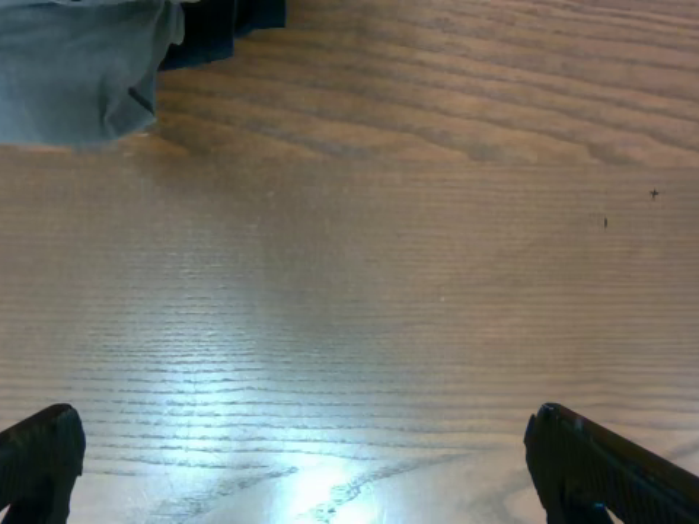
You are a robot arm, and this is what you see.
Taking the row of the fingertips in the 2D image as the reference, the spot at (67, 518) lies below it.
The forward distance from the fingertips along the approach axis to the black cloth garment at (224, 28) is 0.141 metres.
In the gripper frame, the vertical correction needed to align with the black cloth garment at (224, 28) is 0.073 metres up.
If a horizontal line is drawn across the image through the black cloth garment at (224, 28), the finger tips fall below it.
